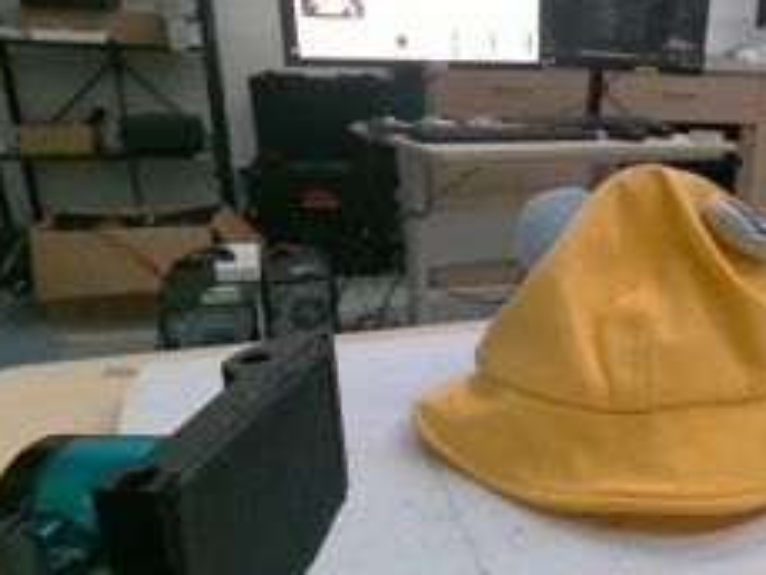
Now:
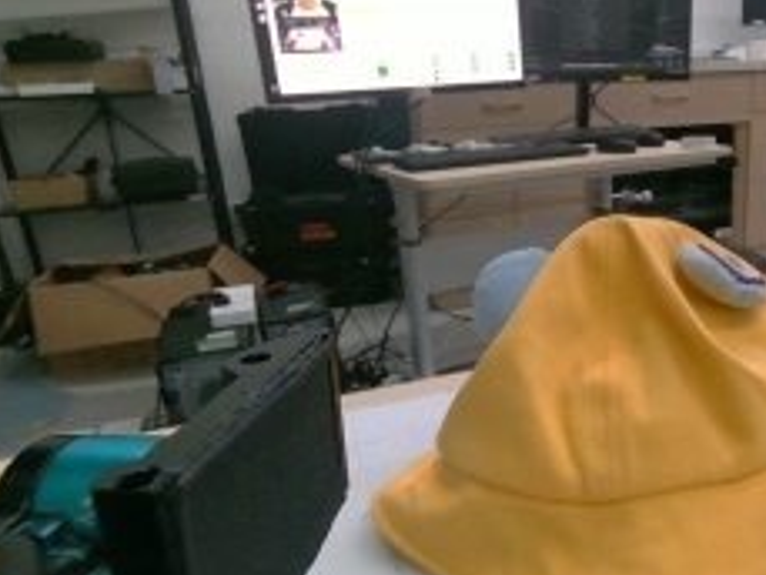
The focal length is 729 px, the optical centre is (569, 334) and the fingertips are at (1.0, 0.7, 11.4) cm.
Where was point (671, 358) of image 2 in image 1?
[695, 293]
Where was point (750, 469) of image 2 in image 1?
[761, 394]
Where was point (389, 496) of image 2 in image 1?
[428, 402]
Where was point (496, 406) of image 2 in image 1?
[536, 321]
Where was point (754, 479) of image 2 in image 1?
[763, 403]
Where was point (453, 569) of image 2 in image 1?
[486, 467]
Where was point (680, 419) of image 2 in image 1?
[701, 344]
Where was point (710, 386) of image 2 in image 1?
[729, 319]
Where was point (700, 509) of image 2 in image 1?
[715, 424]
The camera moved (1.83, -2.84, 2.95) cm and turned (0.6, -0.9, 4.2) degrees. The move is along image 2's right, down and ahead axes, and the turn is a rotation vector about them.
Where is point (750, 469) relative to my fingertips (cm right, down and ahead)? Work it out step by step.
In image 1: (761, 394)
Lens distortion: small
Without the rotation = (761, 394) rotated by (-0.6, 0.9, -4.2) degrees = (778, 387)
Parallax in y = 387 - 469 = -82 px
Pixels from centre = 387 - 334 = 53 px
Depth = (focal length × move down - pixels from centre × move ahead) / parallax = (729 × (-2.84) - 53 × 2.95) / (-82) = (-2070.36 - 156.35) / (-82) = -2226.71 / (-82) = 27.2 cm
Right of the camera = (x - centre x) × depth / focal length = (750 - 569) × 27.2 / 729 = 6.8 cm
Down from the camera = (y - centre y) × depth / focal length = (469 - 334) × 27.2 / 729 = 5.0 cm
From the fingertips = (right, down, depth) - fingertips = (6.8, 5.0, 27.2) - (1.0, 0.7, 11.4) = (5.8, 4.3, 15.8) cm
Would the fingertips close on that exact spot? no
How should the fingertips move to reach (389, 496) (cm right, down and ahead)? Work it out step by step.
In image 1: (428, 402)
Lens distortion: small
Without the rotation = (428, 402) rotated by (-0.6, 0.9, -4.2) degrees = (445, 419)
Parallax in y = 419 - 496 = -77 px
Pixels from centre = 419 - 334 = 85 px
Depth = (focal length × move down - pixels from centre × move ahead) / parallax = (729 × (-2.84) - 85 × 2.95) / (-77) = (-2070.36 - 250.75) / (-77) = -2321.11 / (-77) = 30.1 cm
Right of the camera = (x - centre x) × depth / focal length = (389 - 569) × 30.1 / 729 = -7.4 cm
Down from the camera = (y - centre y) × depth / focal length = (496 - 334) × 30.1 / 729 = 6.7 cm
From the fingertips = (right, down, depth) - fingertips = (-7.4, 6.7, 30.1) - (1.0, 0.7, 11.4) = (-8.4, 6.0, 18.7) cm
Would the fingertips close on that exact spot? no
